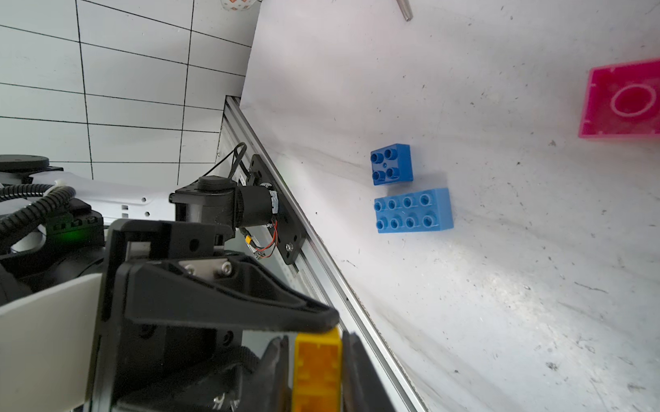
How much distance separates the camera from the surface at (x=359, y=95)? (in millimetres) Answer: 299 millimeters.
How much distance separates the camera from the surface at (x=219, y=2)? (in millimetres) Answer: 490 millimeters.
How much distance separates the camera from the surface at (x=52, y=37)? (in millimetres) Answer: 402 millimeters.
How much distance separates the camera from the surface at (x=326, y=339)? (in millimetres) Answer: 86 millimeters.
